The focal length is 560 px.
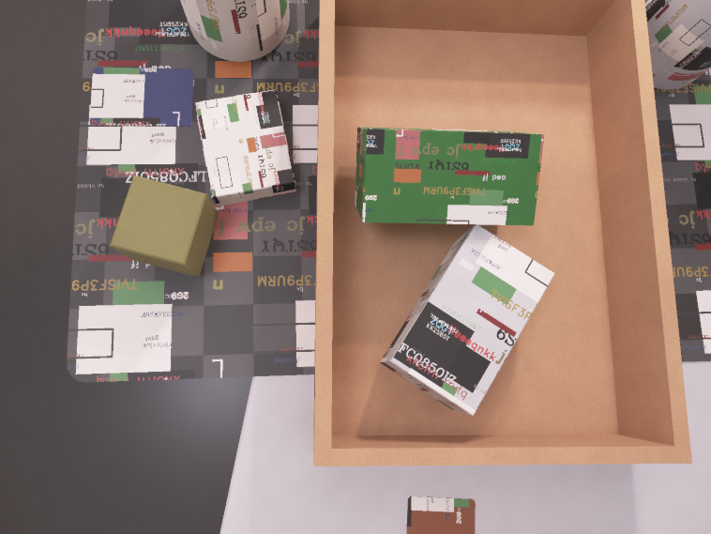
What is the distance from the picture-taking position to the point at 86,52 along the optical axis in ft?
1.600

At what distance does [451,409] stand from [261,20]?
1.135 feet

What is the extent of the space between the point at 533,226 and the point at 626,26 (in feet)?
0.576

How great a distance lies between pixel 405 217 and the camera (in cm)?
40.4

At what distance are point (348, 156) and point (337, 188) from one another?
3.1cm

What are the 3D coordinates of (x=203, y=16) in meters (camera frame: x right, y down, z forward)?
(-0.119, -0.195, 0.435)

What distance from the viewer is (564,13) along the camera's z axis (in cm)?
49.2

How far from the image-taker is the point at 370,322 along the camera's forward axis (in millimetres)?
462

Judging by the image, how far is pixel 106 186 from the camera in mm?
468

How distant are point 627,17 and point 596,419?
1.075ft

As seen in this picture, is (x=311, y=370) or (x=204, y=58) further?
(x=204, y=58)

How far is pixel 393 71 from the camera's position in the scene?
1.653 ft

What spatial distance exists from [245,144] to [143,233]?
4.38 inches

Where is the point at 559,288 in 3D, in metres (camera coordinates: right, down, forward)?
(0.173, 0.018, 0.480)

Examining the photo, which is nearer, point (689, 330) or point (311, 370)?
point (311, 370)

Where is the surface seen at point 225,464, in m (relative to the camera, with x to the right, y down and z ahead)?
(-0.286, 0.433, 1.230)

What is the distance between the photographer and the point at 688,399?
1.559 feet

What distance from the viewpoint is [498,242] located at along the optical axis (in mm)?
416

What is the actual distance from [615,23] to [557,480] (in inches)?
15.01

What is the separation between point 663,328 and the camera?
405 mm
